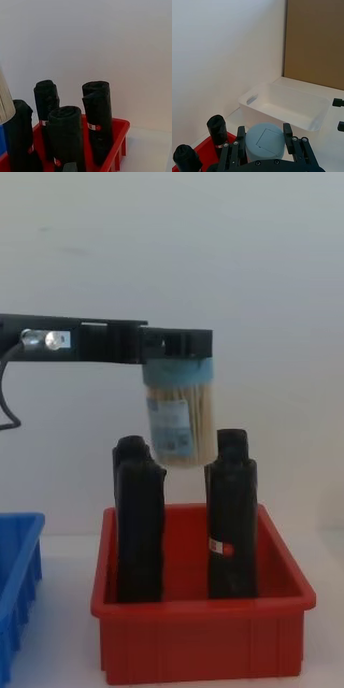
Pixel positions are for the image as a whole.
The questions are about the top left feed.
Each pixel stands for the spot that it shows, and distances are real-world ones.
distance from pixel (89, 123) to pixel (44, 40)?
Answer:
about 10.5 inches
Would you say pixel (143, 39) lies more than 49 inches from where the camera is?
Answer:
no
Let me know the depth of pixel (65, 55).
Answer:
about 24.5 inches
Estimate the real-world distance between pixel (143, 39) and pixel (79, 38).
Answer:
about 5.8 inches
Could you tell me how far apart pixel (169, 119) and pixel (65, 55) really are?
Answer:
about 11.3 inches
